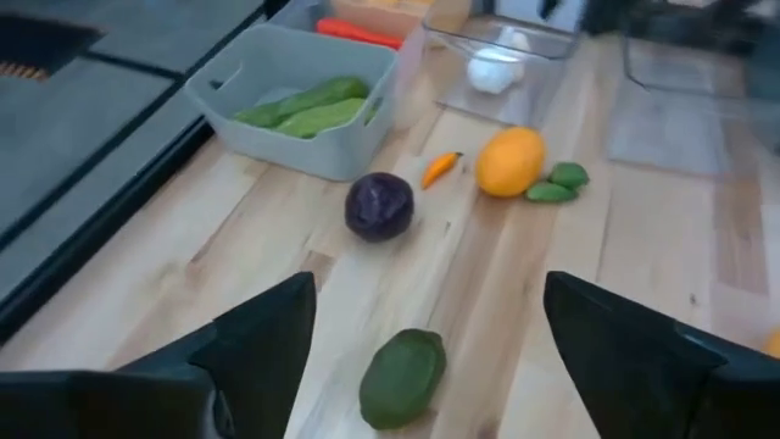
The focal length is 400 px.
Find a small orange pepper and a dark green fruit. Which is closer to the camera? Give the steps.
Small orange pepper: pixel (443, 164), depth ≈ 41.5 cm
Dark green fruit: pixel (405, 372), depth ≈ 26.8 cm
Compare the depths: 26.8 < 41.5
Closer to the camera: dark green fruit
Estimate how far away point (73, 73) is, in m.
2.086
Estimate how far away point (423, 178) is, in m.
0.412
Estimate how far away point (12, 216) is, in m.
1.546
